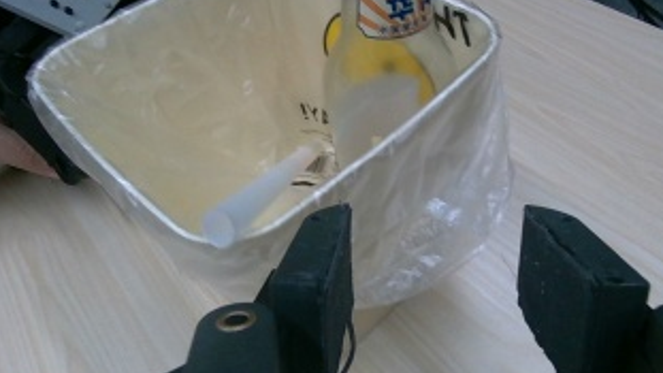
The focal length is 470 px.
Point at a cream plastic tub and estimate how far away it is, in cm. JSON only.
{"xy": [175, 96], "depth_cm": 25.5}
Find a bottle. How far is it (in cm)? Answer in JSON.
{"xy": [391, 67], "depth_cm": 18.4}
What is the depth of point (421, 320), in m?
0.272
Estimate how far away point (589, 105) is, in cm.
37.5
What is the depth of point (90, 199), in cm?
34.1
